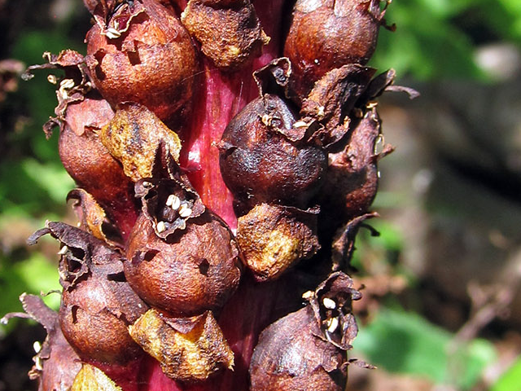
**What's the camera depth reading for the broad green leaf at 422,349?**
Roughly 9.4 inches from the viewpoint.

